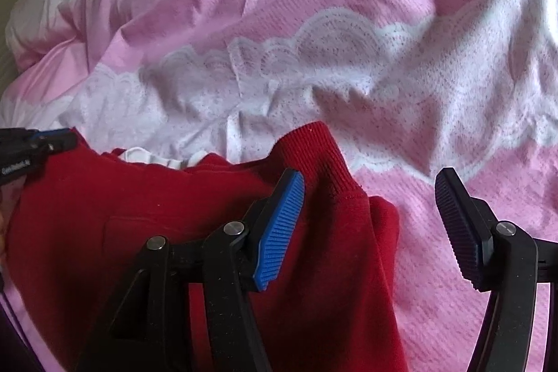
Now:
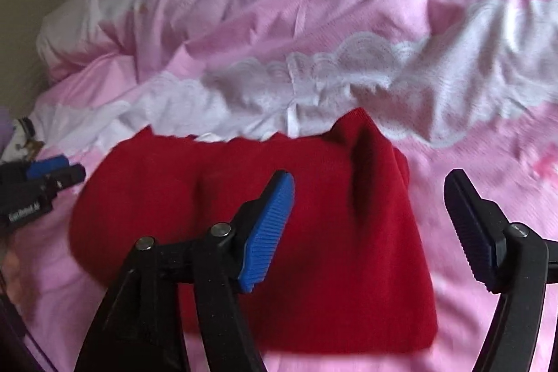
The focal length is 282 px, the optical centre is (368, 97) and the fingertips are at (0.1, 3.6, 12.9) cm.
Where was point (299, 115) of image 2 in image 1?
[242, 128]
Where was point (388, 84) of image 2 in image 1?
[369, 89]
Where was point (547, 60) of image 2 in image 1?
out of view
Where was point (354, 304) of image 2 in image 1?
out of view
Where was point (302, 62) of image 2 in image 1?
[248, 52]
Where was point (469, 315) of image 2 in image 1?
out of view
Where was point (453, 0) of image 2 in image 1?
out of view
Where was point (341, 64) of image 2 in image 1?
[303, 54]
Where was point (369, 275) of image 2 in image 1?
out of view
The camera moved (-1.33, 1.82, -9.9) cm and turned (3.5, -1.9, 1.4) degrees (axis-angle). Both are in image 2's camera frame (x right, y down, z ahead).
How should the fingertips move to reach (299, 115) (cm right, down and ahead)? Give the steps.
In image 1: (242, 128)
Lens distortion: too large to triangulate
Estimated depth ≈ 29.9 cm
Right of the camera ≈ -7.5 cm
Down from the camera ≈ 2.1 cm
From the fingertips = (right, down, depth) − fingertips = (-7.5, 2.1, 29.9) − (0.1, 3.6, 12.9) = (-7.6, -1.5, 17.0) cm
Would the fingertips close on that exact spot? no
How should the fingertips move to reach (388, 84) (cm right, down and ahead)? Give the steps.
In image 1: (369, 89)
Lens distortion: small
With the camera's turn undone = (369, 89) rotated by (-3.5, 1.9, -1.4) degrees = (378, 106)
Disparity in y = 106 − 84 = 22 px
Pixels from centre = 106 − 97 = 9 px
Depth = (focal length × move down − pixels from centre × move ahead) ÷ disparity = (282 × 1.82 − 9 × (-9.9)) ÷ 22 = (513.24 − (-89.1)) ÷ 22 = 602.34 ÷ 22 = 27.4 cm
Right of the camera = (x − centre x) × depth ÷ focal length = (388 − 368) × 27.4 ÷ 282 = 1.9 cm
Down from the camera = (y − centre y) × depth ÷ focal length = (84 − 97) × 27.4 ÷ 282 = -1.3 cm
From the fingertips = (right, down, depth) − fingertips = (1.9, -1.3, 27.4) − (0.1, 3.6, 12.9) = (1.8, -4.9, 14.5) cm
Would the fingertips close on that exact spot? no
